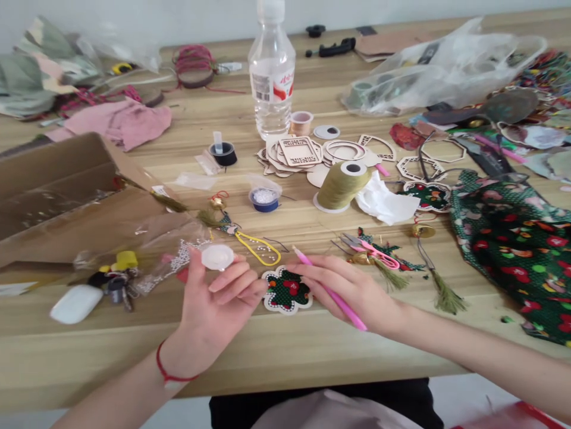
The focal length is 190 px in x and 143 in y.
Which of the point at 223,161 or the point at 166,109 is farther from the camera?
the point at 166,109

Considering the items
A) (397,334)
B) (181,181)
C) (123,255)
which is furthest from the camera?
(181,181)

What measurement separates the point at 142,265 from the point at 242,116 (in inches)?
18.56

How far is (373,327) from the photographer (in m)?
0.187

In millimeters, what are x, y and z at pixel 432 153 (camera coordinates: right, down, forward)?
(291, -160, 395)

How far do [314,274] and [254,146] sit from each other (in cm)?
35.8

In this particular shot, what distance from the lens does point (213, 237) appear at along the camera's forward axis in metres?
0.299

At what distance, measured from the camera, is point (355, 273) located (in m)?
0.201

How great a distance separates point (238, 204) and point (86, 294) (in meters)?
0.285

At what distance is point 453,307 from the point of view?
0.866ft

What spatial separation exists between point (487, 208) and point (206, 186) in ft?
1.590

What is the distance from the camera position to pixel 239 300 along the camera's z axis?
20.5 cm

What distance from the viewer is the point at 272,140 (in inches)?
14.09

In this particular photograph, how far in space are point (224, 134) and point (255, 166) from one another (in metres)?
0.138

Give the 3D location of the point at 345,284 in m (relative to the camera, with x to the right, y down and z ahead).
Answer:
(0.058, 0.089, 0.183)

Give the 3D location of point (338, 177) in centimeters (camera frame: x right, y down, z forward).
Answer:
(6.6, -6.1, 23.9)

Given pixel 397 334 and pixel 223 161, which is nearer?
pixel 397 334

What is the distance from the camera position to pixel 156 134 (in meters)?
0.407

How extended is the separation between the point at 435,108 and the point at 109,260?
0.774m

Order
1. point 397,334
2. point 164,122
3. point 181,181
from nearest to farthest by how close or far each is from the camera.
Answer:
point 397,334
point 181,181
point 164,122

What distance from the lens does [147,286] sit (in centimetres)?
26.2

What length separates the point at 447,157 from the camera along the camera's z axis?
391 millimetres

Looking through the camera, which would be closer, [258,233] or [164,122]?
[258,233]
